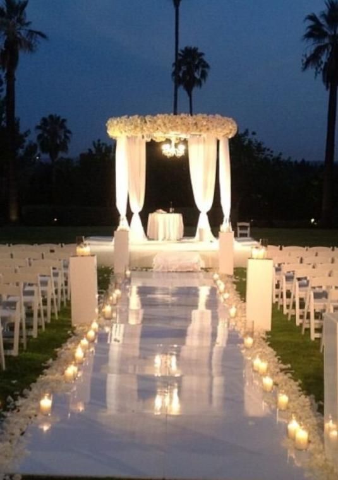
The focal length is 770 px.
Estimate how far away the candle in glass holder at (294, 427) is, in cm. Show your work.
Endpoints: (295, 419), (288, 436)
Real span ≈ 12.8 cm
Span in the image = √((295 - 288)² + (436 - 419)²) = 18 px
Distance = focal length · real span / span in the image = 770 · 12.8 / 18 = 547.6 cm
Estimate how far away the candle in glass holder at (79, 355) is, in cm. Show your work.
Endpoints: (79, 344), (79, 362)
Real span ≈ 17.6 cm
Span in the image = 362 - 344 = 18 px
Distance = focal length · real span / span in the image = 770 · 17.6 / 18 = 752.9 cm
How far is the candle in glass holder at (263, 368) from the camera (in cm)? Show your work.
Endpoints: (263, 360), (262, 375)
Real span ≈ 13.4 cm
Span in the image = √((263 - 262)² + (375 - 360)²) = 15 px
Distance = focal length · real span / span in the image = 770 · 13.4 / 15 = 687.9 cm
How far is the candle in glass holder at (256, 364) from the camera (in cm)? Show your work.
Endpoints: (256, 356), (256, 371)
Real span ≈ 14.2 cm
Span in the image = 371 - 356 = 15 px
Distance = focal length · real span / span in the image = 770 · 14.2 / 15 = 728.9 cm
